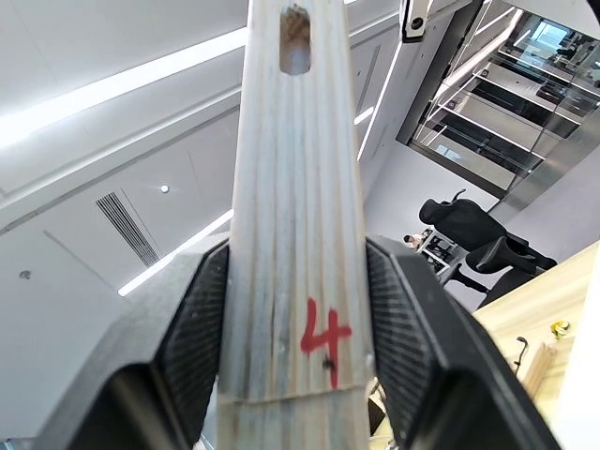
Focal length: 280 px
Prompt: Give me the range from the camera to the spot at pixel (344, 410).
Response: 7.3 cm

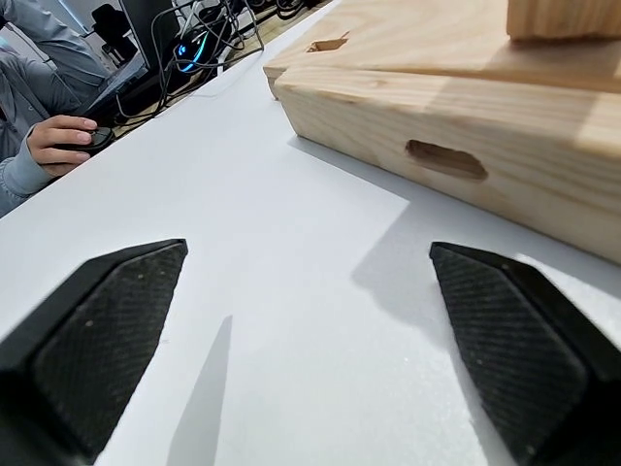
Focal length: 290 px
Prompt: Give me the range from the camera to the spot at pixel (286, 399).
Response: 9.7 cm

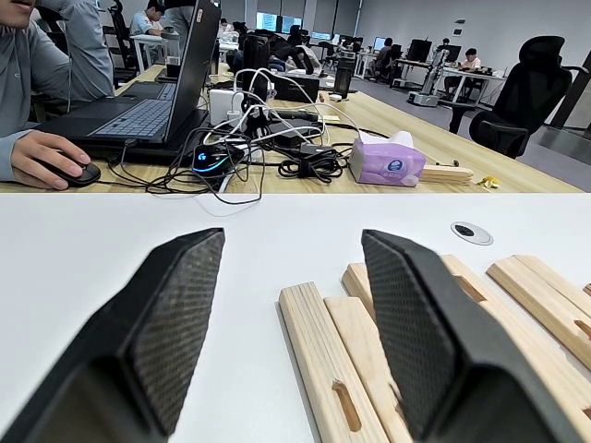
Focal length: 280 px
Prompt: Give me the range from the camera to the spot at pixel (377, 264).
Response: 8.6 cm

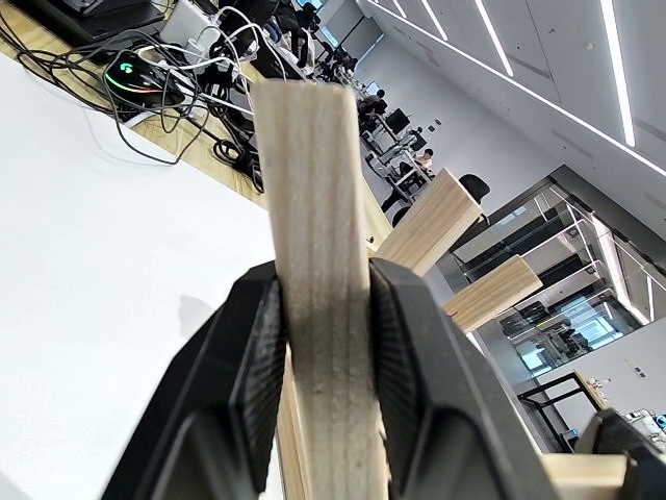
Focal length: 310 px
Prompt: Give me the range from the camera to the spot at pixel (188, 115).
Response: 49.9 cm

